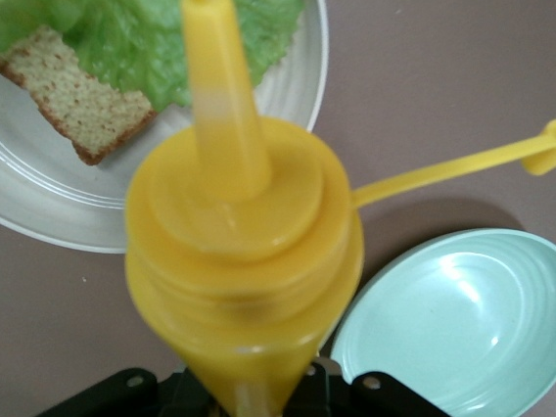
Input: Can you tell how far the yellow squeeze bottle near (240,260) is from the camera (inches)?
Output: 2.7 inches.
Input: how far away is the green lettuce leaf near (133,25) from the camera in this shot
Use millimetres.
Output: 150 millimetres.
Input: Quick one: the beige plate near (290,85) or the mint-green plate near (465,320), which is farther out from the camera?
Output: The mint-green plate.
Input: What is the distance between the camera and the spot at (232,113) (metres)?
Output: 0.061 metres.
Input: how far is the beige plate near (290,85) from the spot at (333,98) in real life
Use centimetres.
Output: 3.2 centimetres.
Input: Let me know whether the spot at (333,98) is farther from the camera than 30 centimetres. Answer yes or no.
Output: No.
